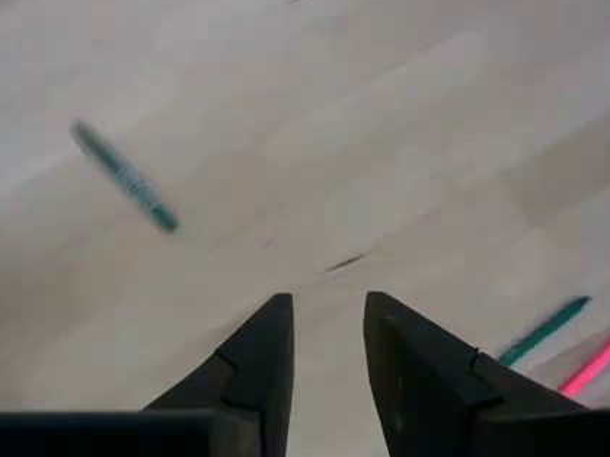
Depth estimate for pixel 38,399, please. Answer in centimeters. Answer: roughly 30.0 centimetres
Say the depth of pixel 67,341. Answer in centimeters. Answer: roughly 29.9 centimetres
depth from camera for pixel 25,13
Answer in centimeters. Answer: roughly 27.6 centimetres
